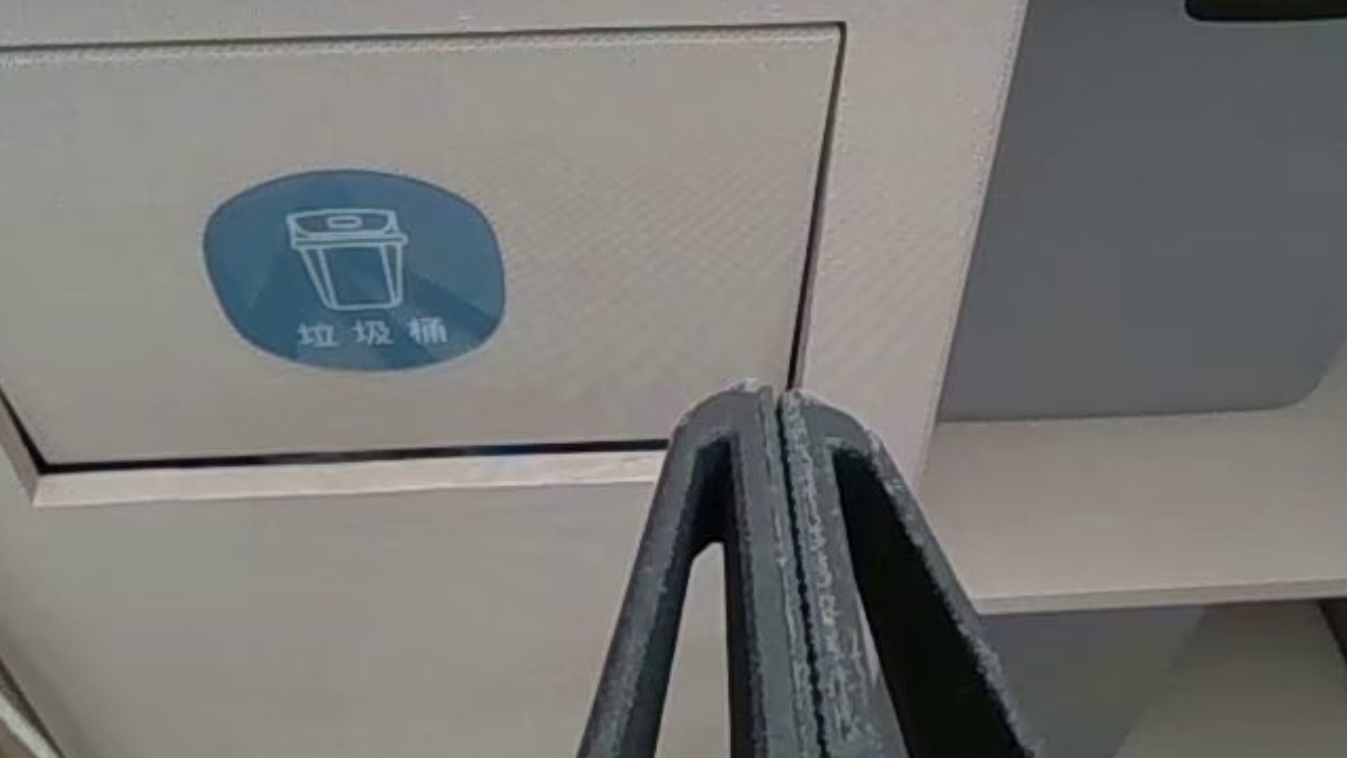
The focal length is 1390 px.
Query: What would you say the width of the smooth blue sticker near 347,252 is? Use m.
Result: 0.099 meters
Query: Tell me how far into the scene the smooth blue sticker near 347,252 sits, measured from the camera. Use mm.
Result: 464 millimeters
